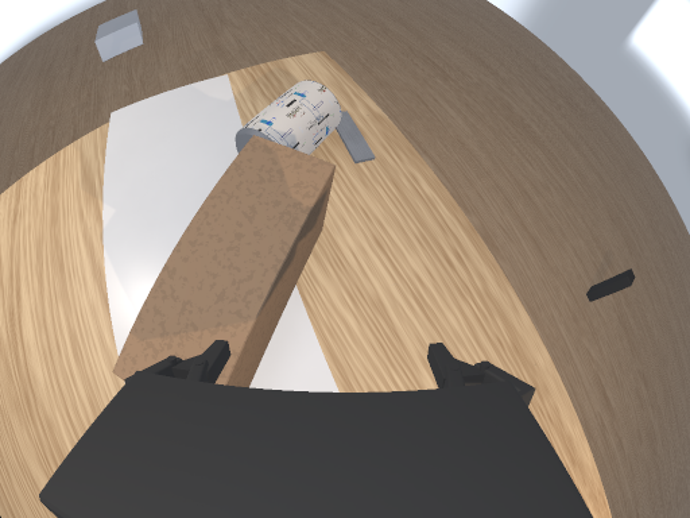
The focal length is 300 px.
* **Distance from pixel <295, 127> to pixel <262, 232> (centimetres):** 14
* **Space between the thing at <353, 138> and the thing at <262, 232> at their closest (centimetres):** 10
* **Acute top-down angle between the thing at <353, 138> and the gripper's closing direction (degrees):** 66
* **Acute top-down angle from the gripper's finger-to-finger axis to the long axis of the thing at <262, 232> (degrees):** 69
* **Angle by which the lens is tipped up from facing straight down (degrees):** 23
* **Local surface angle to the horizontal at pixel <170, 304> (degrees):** 0
